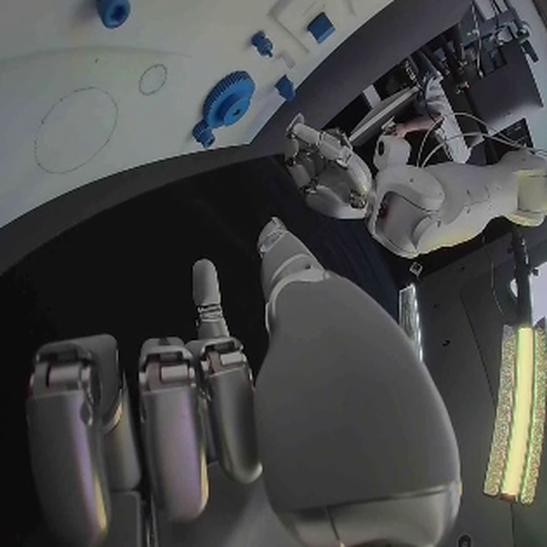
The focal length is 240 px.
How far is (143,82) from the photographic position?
13.8cm

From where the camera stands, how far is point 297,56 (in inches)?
9.87

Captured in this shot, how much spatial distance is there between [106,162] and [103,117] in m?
0.049

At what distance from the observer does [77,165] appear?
0.467 feet

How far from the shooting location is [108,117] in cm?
13.6

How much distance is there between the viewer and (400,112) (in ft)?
4.536

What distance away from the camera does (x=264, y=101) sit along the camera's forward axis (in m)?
0.306

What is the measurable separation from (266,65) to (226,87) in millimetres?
62

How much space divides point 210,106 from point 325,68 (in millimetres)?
236

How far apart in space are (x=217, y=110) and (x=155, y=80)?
0.281 ft

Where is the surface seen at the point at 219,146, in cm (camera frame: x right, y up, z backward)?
(-7.8, 15.2, -32.6)

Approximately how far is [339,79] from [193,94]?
1.151ft

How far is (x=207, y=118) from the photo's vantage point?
226mm

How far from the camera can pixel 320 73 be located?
34.8 cm

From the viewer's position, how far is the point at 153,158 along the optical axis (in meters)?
0.229

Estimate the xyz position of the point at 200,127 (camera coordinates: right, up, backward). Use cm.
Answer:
(-8.0, 13.3, -24.0)

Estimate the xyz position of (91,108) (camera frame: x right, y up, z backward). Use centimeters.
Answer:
(-12.0, 9.4, -11.7)
